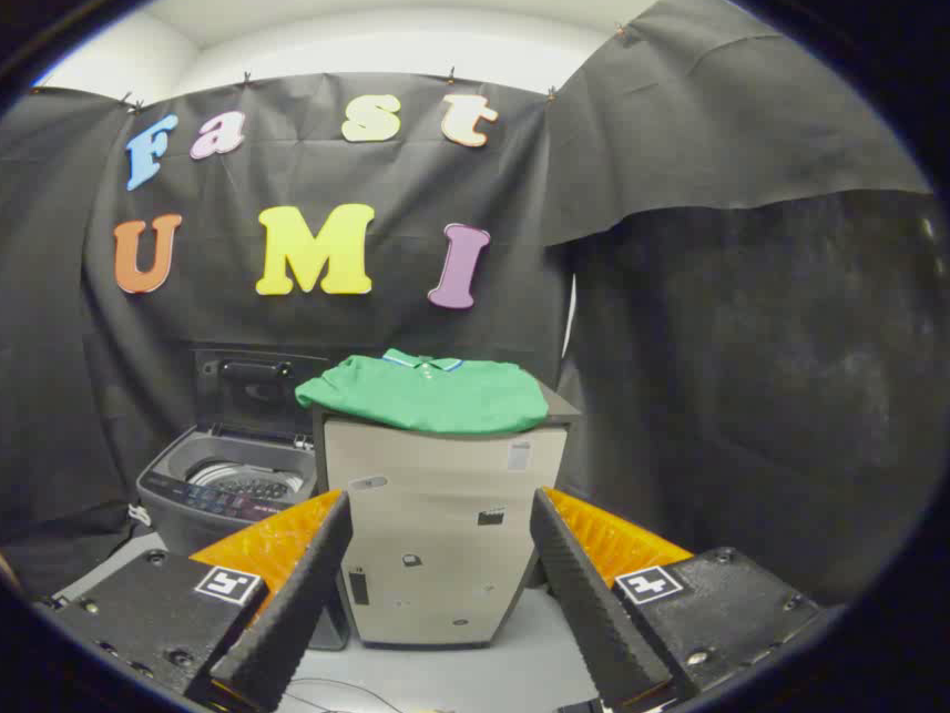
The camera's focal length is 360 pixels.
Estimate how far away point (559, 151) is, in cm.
85.8
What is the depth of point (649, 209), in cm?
53.2
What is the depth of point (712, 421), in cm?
51.9
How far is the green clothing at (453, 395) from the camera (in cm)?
53.0
